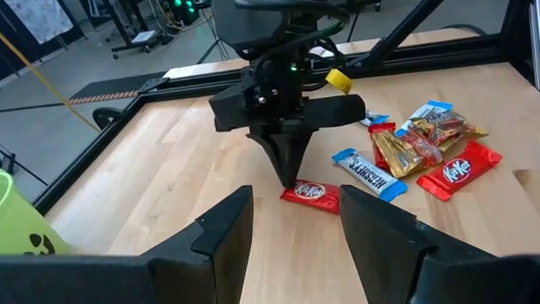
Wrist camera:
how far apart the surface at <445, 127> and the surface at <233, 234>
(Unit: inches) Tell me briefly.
Taking depth into account, the surface at <445, 127> and the surface at <233, 234> are 14 inches apart.

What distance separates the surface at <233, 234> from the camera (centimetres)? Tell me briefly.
Seen from the camera, the surface at <233, 234> lies at a depth of 7 centimetres.

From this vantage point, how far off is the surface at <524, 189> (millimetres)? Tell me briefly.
In this image, the depth of the surface at <524, 189> is roughly 283 millimetres.

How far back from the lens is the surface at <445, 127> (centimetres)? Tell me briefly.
The surface at <445, 127> has a depth from the camera of 34 centimetres.

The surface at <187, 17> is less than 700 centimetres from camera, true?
Yes

